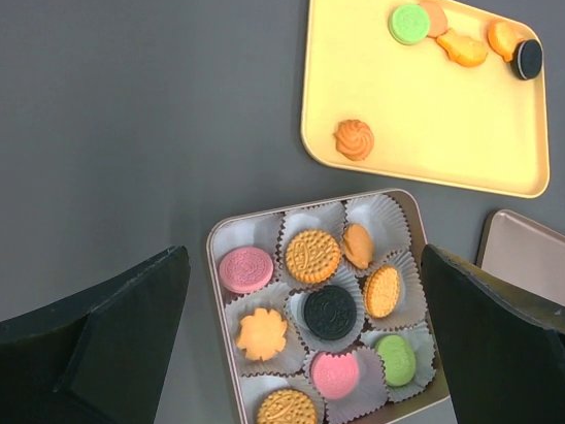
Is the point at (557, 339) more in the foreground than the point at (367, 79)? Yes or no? Yes
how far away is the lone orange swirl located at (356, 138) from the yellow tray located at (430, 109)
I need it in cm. 10.9
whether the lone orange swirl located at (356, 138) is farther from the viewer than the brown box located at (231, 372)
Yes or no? Yes
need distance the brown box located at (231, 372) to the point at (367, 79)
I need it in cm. 30.8
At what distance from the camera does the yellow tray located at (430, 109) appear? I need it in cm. 43.3
